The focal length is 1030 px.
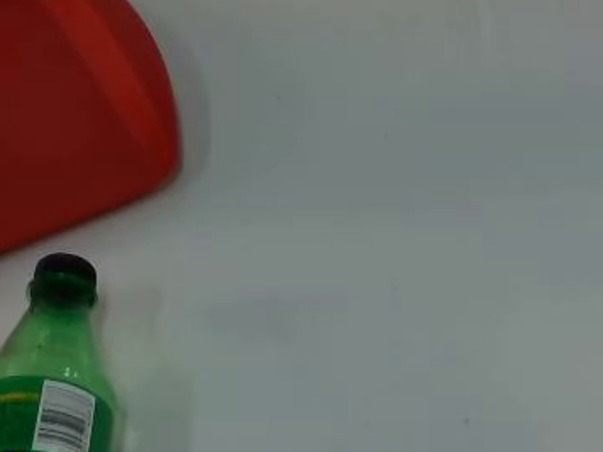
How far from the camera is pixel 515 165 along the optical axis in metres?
0.566

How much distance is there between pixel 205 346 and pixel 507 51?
0.274m

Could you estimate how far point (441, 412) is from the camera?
1.505 feet

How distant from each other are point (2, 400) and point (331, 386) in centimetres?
14.6

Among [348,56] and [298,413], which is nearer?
[298,413]

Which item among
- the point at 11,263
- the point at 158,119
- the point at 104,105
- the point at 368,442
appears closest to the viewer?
the point at 368,442

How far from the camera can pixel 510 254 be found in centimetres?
52.0

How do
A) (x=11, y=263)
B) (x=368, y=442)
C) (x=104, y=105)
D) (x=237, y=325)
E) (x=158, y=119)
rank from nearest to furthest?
(x=368, y=442) < (x=237, y=325) < (x=11, y=263) < (x=158, y=119) < (x=104, y=105)

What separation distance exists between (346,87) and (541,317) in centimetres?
20.8

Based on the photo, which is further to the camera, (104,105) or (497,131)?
(104,105)

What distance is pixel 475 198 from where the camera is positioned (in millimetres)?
552

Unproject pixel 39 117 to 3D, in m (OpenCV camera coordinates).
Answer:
(-0.155, -0.064, 0.632)

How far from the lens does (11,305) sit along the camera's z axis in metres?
0.534

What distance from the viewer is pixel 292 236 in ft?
1.793

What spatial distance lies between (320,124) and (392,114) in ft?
0.137

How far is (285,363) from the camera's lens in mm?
488

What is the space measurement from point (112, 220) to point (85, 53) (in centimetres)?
14.7

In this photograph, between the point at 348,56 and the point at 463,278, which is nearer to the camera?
the point at 463,278

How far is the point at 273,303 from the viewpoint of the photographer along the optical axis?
515mm

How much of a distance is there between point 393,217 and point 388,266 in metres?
0.035

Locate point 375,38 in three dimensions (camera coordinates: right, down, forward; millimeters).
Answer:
(46, -117, 660)

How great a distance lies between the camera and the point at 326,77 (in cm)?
63.8

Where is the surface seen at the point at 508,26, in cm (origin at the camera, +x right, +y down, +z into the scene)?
(12.9, -12.4, 65.4)
